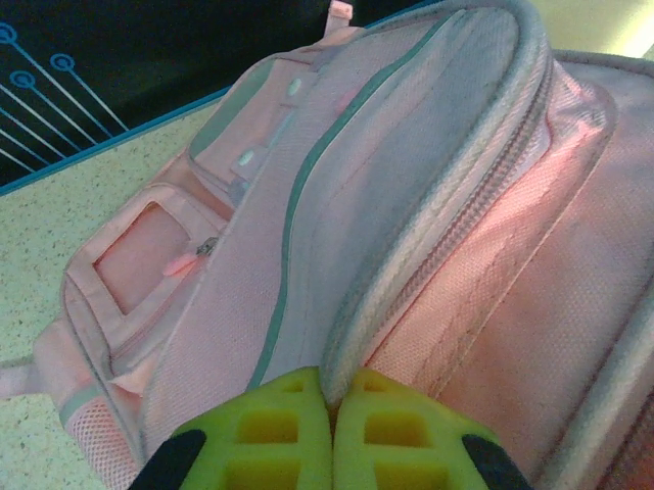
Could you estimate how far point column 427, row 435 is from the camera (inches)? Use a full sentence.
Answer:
From the lens, point column 427, row 435 is about 2.5 in away.
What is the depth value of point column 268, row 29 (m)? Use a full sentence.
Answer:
Seen from the camera, point column 268, row 29 lies at a depth of 0.393 m.
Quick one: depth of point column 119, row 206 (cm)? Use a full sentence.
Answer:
Point column 119, row 206 has a depth from the camera of 38.7 cm.
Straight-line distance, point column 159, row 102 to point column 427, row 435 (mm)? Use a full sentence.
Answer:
The direct distance between point column 159, row 102 and point column 427, row 435 works out to 438 mm.
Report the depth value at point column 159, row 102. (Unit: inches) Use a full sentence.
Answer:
The z-distance from the camera to point column 159, row 102 is 16.3 in.
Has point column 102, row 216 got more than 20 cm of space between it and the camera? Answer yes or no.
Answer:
yes
